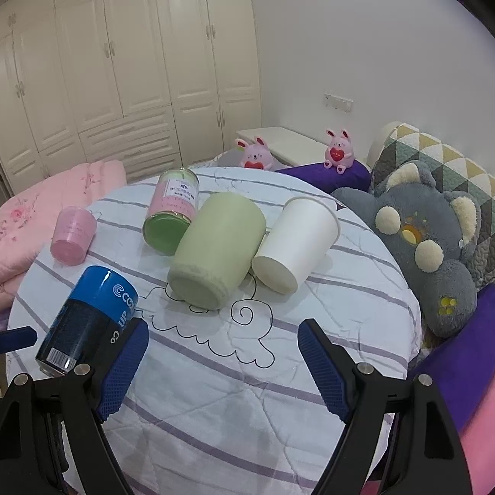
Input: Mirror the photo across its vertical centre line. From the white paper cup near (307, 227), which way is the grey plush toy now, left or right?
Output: left
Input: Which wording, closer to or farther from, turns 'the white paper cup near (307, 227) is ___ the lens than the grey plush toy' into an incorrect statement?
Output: farther from
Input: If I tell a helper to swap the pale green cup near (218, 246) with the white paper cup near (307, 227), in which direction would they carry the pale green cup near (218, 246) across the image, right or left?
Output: right
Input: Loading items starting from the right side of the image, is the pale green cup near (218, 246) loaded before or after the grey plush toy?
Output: after
